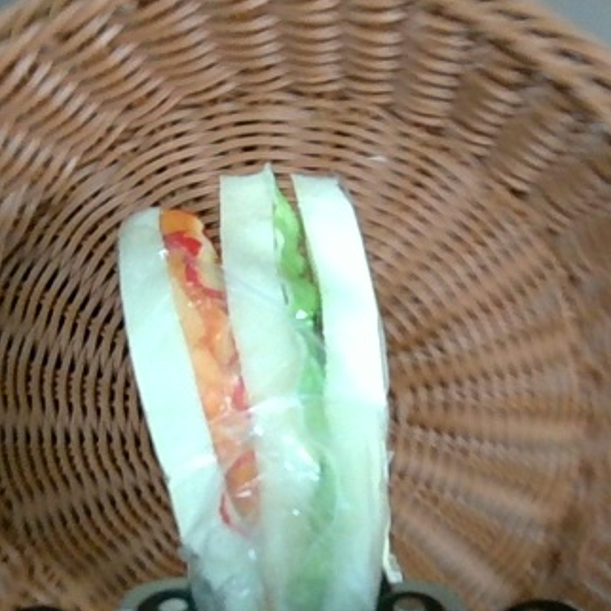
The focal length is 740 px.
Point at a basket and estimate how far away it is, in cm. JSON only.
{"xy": [537, 266], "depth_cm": 25.5}
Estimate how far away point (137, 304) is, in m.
0.143
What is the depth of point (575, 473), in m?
0.261
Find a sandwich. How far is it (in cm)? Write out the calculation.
Location: (264, 454)
Edges: (169, 489), (386, 445)
Apparent size = √((386 − 169)² + (489 − 445)²) = 221 px
True size ≈ 3.9 cm
Distance = focal length × true size / apparent size = 740 × 3.9 / 221 = 13.1 cm
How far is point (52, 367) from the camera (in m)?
0.254
